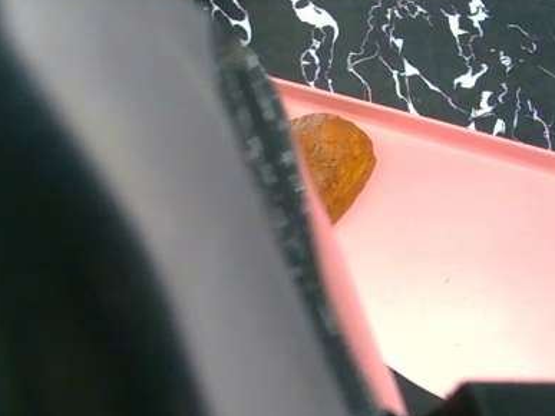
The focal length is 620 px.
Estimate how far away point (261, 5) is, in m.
0.40
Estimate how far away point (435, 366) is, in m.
0.32
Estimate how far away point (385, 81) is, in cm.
37.6
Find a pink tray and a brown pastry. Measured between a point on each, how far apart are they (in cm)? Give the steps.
Pink tray: at (489, 231), depth ≈ 33.7 cm
Brown pastry: at (333, 144), depth ≈ 33.5 cm
Offset in the image plane ≈ 9.8 cm
Depth offset = 33.7 − 33.5 = 0.2 cm
Total distance = √(offset in the image plane² + depth offset²) = √(9.8² + 0.2²) = 9.8 cm
